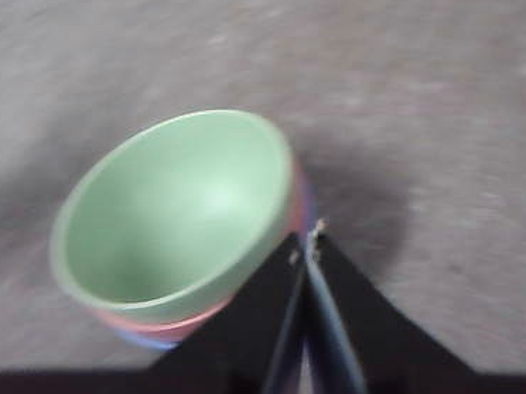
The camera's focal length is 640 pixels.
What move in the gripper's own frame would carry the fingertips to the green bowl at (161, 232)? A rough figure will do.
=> Left: 10cm; down: 16cm; forward: 28cm.
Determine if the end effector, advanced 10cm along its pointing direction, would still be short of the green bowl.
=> Yes.
